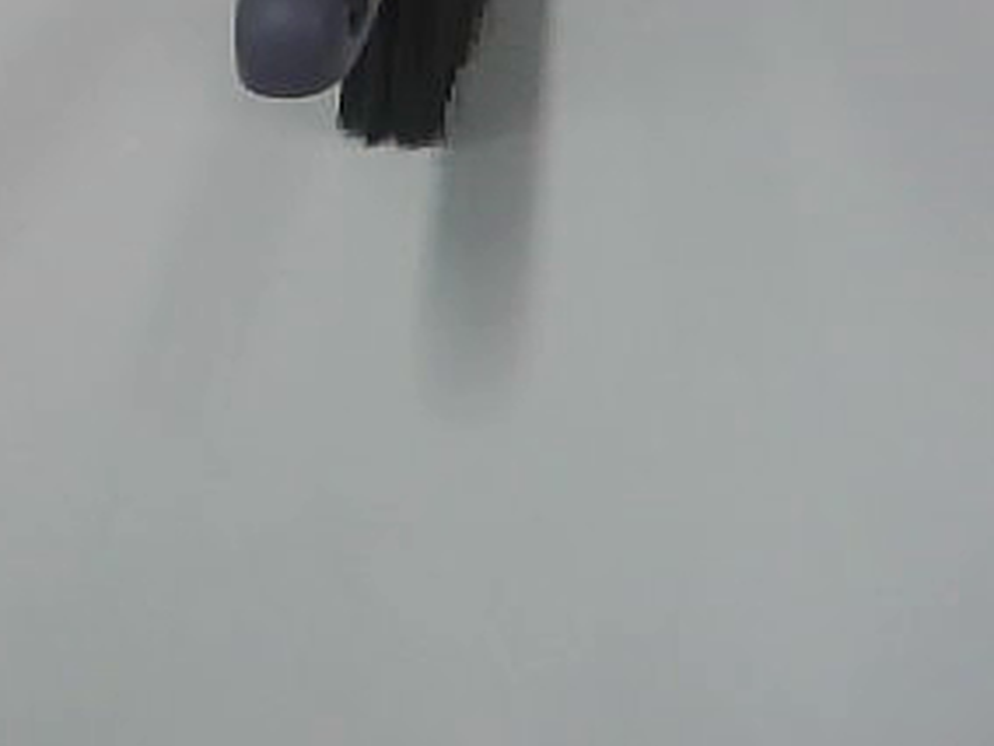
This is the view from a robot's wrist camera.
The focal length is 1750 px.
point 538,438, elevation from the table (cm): 0.0
